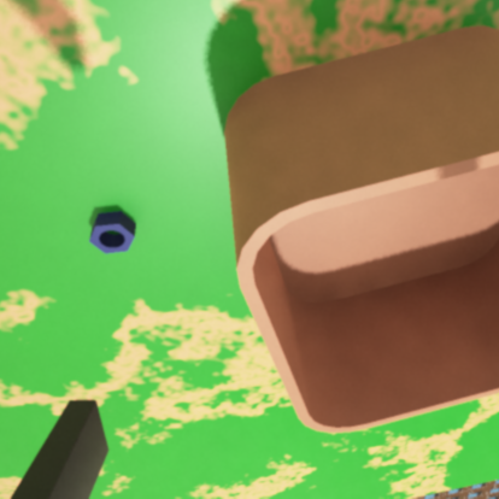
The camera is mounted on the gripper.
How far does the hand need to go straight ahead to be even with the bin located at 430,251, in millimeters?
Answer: ~143 mm
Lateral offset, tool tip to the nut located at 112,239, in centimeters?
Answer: left: 8.6 cm
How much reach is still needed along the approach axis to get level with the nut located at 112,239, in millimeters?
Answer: ~108 mm
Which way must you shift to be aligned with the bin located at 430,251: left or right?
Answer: right
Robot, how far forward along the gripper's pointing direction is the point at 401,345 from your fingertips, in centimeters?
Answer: ~11.0 cm
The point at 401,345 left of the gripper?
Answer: no
